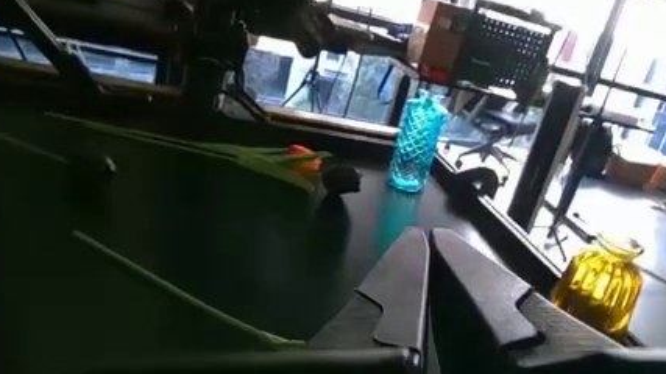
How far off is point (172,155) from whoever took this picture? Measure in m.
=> The camera is separated from point (172,155) by 0.62 m.
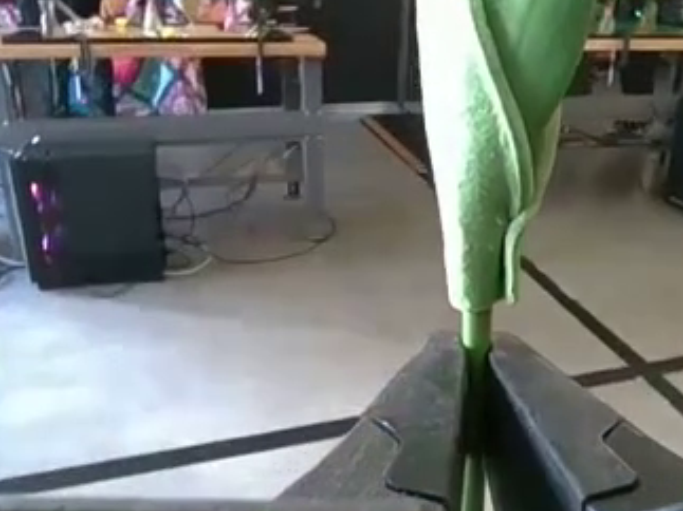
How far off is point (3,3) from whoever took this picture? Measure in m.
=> The camera is separated from point (3,3) by 2.74 m.
